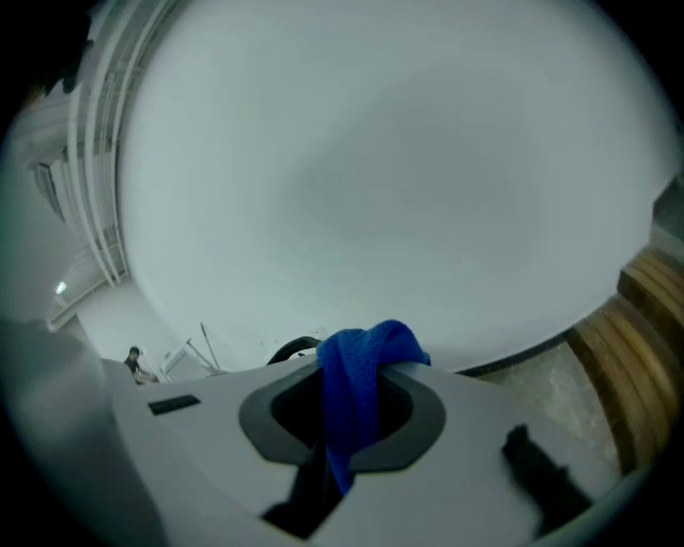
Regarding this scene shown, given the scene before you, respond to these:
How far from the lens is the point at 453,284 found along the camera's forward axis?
1.195 ft

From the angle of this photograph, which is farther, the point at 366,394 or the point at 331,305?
the point at 331,305

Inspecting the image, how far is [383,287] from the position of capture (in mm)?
422

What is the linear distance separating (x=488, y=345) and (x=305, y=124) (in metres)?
0.830

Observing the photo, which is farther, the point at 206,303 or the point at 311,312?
the point at 206,303

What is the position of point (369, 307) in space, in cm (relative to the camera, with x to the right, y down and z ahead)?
(7.0, 10.3, 46.2)

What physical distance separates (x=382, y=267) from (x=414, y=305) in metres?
0.143

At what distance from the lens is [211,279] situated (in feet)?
2.125

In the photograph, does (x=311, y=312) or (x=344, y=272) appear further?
(x=311, y=312)

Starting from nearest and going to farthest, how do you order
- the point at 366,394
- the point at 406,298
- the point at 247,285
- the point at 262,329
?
the point at 366,394 → the point at 406,298 → the point at 247,285 → the point at 262,329

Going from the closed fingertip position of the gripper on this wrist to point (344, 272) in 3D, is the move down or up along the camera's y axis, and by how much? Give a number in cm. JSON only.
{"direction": "up", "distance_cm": 5.1}

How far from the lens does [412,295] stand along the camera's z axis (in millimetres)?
408

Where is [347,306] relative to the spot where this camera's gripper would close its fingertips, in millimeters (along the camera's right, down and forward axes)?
(15, 50, 374)

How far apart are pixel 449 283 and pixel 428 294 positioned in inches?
2.42

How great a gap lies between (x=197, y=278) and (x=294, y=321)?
0.645m

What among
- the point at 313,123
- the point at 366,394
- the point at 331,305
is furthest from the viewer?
the point at 331,305

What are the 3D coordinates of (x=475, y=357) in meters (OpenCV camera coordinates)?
(0.455, 0.299, 0.434)

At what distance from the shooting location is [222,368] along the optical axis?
1.176m

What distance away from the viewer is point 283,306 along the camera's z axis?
22.17 inches

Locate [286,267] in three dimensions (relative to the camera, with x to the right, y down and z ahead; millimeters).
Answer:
(-178, -14, 474)

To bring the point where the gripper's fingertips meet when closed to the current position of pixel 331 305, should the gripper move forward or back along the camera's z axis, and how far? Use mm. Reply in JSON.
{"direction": "forward", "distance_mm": 387}

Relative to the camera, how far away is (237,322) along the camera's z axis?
0.733 m

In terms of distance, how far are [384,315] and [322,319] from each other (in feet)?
0.692

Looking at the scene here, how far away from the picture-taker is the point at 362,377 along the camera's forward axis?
0.233ft

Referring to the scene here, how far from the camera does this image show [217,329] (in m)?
0.878

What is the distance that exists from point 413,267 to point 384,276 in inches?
2.97

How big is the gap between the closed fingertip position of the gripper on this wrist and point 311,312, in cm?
45.0
